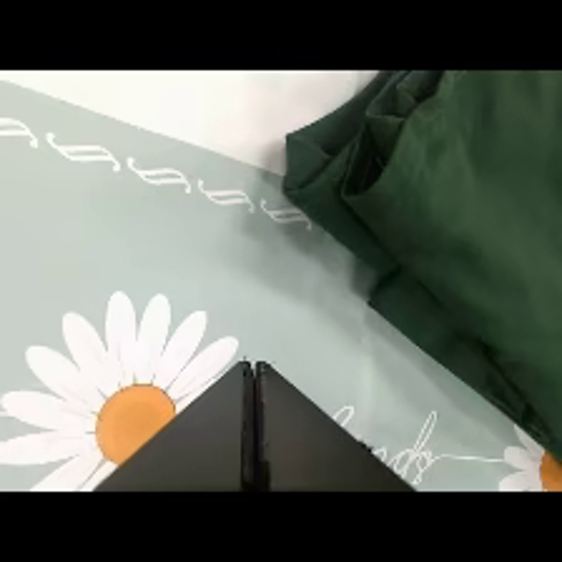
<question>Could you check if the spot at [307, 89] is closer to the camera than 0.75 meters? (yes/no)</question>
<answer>Yes</answer>
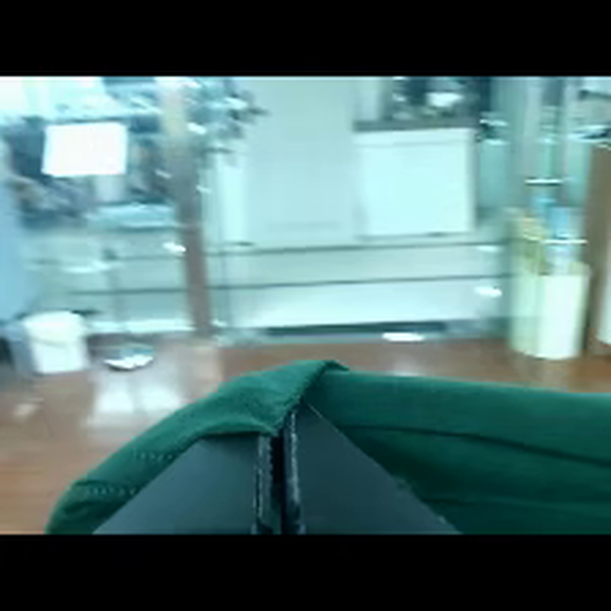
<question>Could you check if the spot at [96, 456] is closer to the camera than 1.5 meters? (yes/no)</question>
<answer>Yes</answer>
